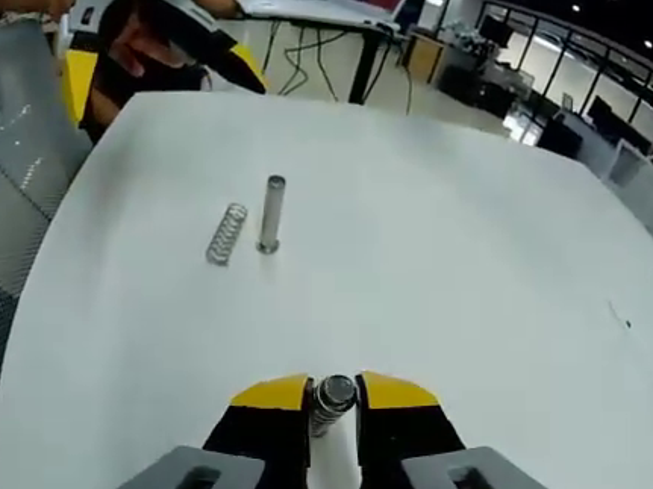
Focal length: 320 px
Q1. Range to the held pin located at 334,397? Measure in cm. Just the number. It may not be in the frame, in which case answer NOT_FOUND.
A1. 11.5

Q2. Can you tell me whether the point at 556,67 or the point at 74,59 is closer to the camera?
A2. point at 74,59

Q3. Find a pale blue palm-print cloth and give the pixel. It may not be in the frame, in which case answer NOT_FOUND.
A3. NOT_FOUND

